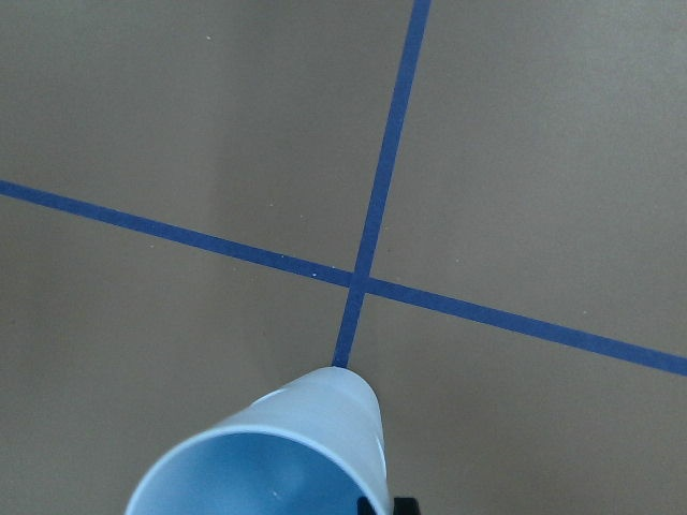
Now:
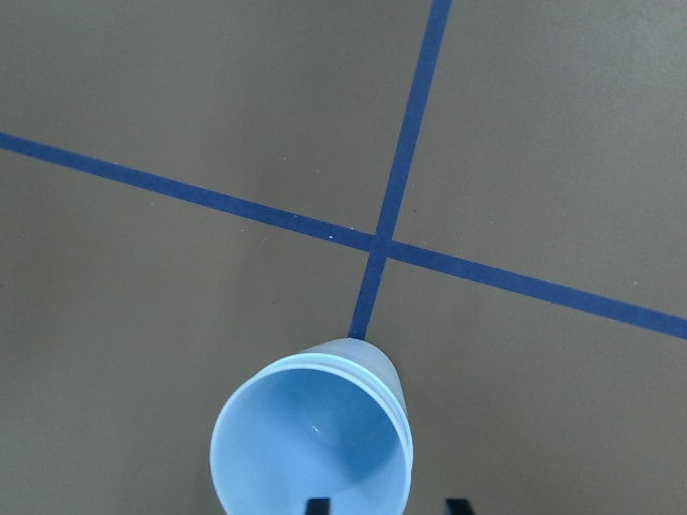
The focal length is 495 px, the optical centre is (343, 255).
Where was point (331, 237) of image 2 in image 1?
[314, 275]
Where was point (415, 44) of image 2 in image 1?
[386, 103]
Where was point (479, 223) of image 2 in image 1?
[446, 261]
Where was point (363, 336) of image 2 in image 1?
[345, 364]
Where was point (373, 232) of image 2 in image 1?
[351, 270]
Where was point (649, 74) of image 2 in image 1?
[590, 129]
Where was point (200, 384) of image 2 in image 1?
[198, 410]
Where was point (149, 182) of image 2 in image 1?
[149, 227]
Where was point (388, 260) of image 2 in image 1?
[366, 294]
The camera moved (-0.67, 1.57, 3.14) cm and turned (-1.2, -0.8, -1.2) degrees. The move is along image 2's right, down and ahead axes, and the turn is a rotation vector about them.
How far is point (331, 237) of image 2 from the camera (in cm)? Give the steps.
Same point in image 1: (314, 275)
Lens distortion: small
Corrected for the turn = (314, 275) rotated by (1.2, 0.8, 1.2) degrees = (321, 264)
Shift in y = 264 − 237 = 27 px
Pixels from centre = 264 − 255 = 9 px
Depth = (focal length × move down − pixels from centre × move ahead) ÷ shift = (495 × 1.57 − 9 × 3.14) ÷ 27 = (777.15 − 28.26) ÷ 27 = 748.89 ÷ 27 = 27.7 cm
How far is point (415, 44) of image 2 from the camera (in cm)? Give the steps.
Same point in image 1: (386, 103)
Lens distortion: small
Corrected for the turn = (386, 103) rotated by (1.2, 0.8, 1.2) degrees = (397, 92)
Shift in y = 92 − 44 = 48 px
Pixels from centre = 92 − 255 = -163 px
Depth = (focal length × move down − pixels from centre × move ahead) ÷ shift = (495 × 1.57 − (-163) × 3.14) ÷ 48 = (777.15 − (-511.82)) ÷ 48 = 1288.97 ÷ 48 = 26.9 cm
